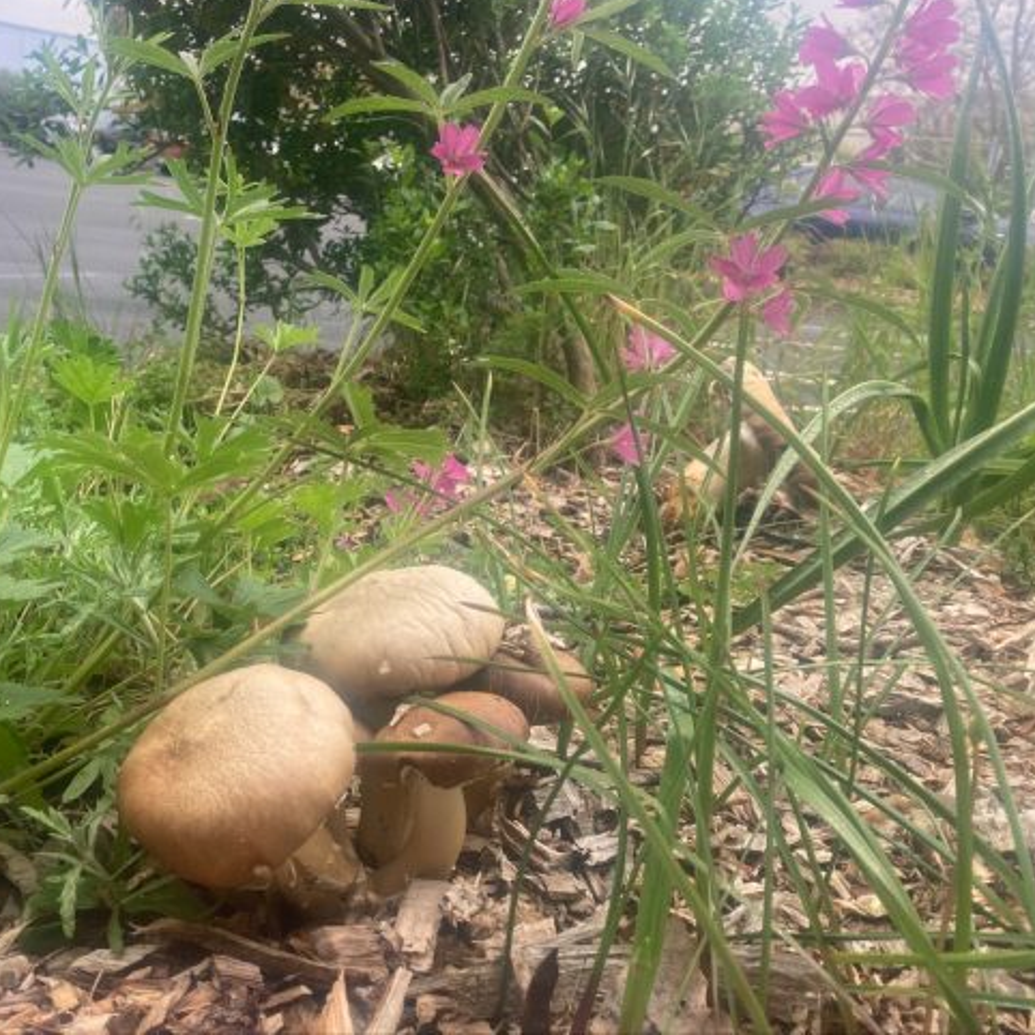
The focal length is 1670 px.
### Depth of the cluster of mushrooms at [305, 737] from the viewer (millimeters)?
718 mm

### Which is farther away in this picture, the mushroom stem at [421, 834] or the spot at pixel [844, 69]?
the mushroom stem at [421, 834]

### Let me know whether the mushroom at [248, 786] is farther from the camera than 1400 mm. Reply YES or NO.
NO

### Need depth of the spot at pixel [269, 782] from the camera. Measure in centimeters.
70.4 cm

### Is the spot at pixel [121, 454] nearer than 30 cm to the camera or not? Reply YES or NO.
NO

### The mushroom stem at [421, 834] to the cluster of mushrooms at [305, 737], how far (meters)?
0.121 m

